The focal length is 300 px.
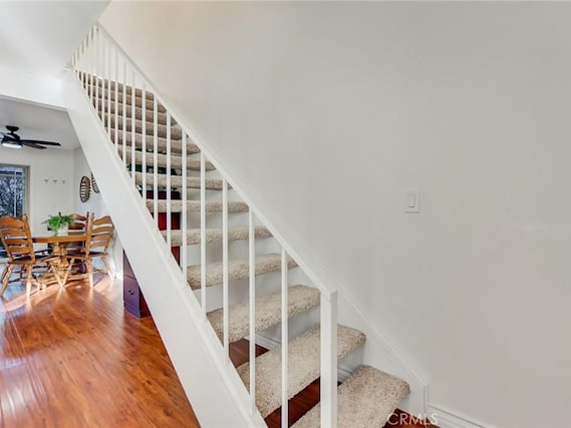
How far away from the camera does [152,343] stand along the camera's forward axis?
2386mm

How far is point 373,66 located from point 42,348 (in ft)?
9.93

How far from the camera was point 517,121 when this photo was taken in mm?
1218

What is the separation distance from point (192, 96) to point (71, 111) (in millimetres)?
1062

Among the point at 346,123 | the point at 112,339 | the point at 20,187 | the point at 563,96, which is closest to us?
the point at 563,96

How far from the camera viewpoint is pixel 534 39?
117 cm

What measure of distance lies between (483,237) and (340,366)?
3.61ft

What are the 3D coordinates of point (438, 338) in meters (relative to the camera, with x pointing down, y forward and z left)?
(0.62, 1.45, -0.76)

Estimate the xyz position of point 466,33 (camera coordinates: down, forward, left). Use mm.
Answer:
(-828, 1332, -829)

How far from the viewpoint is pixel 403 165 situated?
1545 mm

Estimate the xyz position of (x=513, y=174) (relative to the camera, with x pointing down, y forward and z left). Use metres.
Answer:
(-0.17, 1.23, -0.97)

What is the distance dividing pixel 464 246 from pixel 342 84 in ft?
3.69

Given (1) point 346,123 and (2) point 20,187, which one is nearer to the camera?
(1) point 346,123

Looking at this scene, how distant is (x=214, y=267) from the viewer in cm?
170

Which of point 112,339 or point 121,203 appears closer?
point 121,203

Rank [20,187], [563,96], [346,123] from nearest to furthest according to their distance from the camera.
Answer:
1. [563,96]
2. [346,123]
3. [20,187]

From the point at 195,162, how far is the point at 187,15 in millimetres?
1561

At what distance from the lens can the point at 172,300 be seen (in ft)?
4.83

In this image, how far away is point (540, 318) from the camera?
1186 mm

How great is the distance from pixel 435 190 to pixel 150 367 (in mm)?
2080

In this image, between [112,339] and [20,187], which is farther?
[20,187]

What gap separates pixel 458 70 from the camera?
4.46 ft

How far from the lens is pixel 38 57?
2575mm
